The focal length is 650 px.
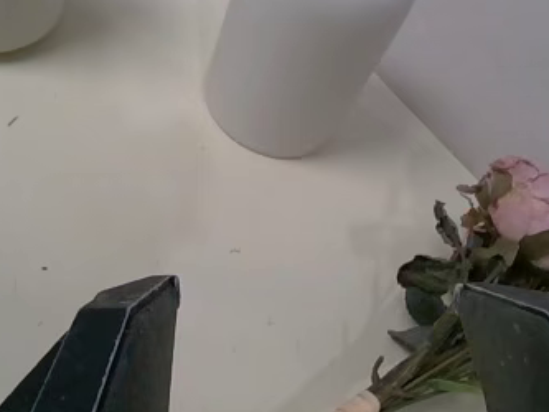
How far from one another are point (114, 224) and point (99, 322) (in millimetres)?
226

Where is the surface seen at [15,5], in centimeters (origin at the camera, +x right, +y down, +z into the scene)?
(-11.5, -8.9, 29.0)

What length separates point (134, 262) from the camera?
288 mm

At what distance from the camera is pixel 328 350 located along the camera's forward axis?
0.299 m

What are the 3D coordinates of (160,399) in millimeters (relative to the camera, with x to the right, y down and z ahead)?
(-15, 26, 86)

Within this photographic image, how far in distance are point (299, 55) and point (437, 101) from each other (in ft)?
0.593

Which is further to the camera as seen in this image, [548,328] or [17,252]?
[17,252]

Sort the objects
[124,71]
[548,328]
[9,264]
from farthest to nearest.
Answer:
[124,71] > [9,264] > [548,328]

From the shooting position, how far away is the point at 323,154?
0.365 m

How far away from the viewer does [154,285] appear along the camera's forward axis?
0.090m

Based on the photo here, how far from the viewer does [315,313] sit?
30.9 centimetres

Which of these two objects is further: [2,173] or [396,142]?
[396,142]

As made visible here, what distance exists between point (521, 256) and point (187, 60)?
0.678 ft

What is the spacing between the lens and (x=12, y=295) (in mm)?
259

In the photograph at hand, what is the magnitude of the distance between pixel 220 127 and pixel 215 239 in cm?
7.0

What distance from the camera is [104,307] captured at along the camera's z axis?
0.078m

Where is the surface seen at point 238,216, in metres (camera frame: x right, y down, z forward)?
(-0.018, 0.005, 0.323)

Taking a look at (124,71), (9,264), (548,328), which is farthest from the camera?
(124,71)

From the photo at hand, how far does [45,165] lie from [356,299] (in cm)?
16.1

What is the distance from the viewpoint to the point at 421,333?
31.9 cm

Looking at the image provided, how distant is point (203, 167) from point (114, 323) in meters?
0.259

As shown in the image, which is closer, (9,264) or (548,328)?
(548,328)

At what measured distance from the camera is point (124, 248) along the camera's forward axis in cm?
29.0
